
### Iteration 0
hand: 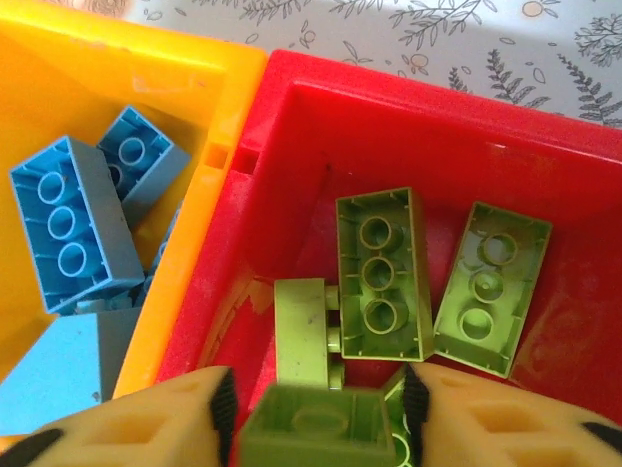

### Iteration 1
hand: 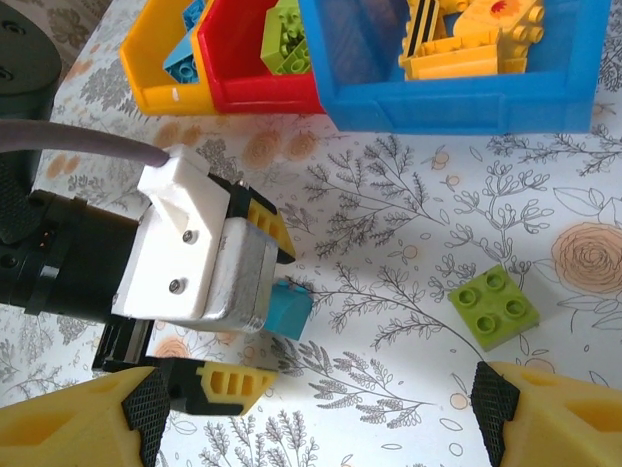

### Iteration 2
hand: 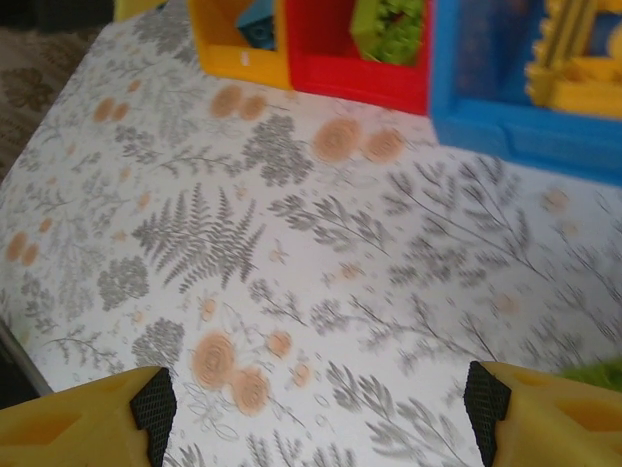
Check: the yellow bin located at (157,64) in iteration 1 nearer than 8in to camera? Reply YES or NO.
NO
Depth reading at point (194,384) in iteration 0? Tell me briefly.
Roughly 3.1in.
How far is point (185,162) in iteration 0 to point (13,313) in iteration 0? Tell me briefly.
Roughly 4.3in.
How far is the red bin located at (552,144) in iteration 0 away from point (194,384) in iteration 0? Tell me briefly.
Best guess: 4.0in.
